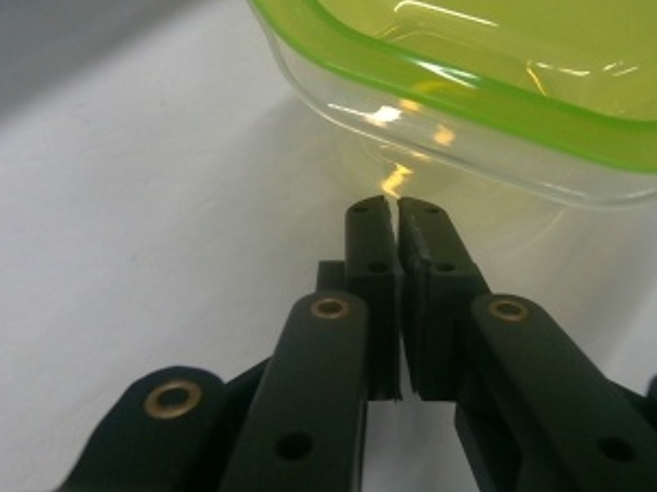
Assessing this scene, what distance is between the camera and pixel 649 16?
147mm

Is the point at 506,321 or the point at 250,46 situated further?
the point at 250,46

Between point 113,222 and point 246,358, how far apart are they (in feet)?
0.156

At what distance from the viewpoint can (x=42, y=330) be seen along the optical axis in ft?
0.355

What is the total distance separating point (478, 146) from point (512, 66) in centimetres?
4.1

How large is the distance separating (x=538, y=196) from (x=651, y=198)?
0.039 meters

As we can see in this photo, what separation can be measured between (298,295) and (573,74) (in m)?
0.107

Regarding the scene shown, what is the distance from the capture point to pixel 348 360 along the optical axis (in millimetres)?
65

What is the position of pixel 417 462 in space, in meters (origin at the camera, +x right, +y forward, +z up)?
(0.019, 0.099, -0.046)

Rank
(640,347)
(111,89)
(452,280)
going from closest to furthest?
(452,280) → (640,347) → (111,89)

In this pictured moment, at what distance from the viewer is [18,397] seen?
0.336 ft

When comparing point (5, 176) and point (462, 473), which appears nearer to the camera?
point (462, 473)

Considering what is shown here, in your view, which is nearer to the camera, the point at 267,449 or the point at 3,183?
the point at 267,449

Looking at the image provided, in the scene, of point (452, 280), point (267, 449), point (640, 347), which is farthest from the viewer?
point (640, 347)

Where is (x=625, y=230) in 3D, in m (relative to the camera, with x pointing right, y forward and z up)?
(0.081, 0.122, 0.004)

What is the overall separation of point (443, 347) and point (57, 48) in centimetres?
13.5

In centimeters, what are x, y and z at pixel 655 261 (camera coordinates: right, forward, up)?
(8.7, 11.9, -0.4)

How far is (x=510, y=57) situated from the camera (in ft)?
0.460

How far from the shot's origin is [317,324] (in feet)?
0.238

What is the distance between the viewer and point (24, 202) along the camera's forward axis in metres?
0.120

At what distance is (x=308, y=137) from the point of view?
0.427 ft

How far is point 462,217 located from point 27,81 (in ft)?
0.407

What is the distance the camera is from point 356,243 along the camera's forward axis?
3.55 inches
